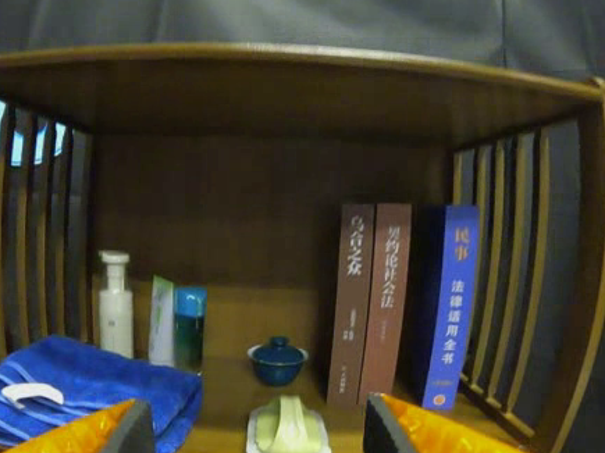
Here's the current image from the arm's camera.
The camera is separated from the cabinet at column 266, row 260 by 642 mm.
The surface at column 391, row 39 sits 1047 mm from the camera.
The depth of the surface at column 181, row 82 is 352 mm.
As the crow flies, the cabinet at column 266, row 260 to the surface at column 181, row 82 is 352 mm.
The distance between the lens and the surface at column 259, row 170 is 637 mm.
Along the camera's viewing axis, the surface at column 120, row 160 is 622 mm out.
